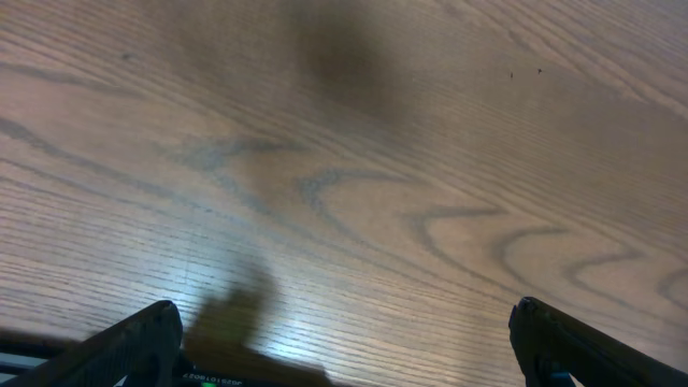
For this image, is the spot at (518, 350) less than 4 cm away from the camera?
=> no
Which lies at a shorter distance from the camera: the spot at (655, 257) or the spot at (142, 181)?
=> the spot at (142, 181)
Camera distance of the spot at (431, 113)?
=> 34.7 cm
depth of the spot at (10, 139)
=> 26.3 cm
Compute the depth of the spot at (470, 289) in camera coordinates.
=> 34.9 cm
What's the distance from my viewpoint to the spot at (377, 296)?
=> 32.6 cm
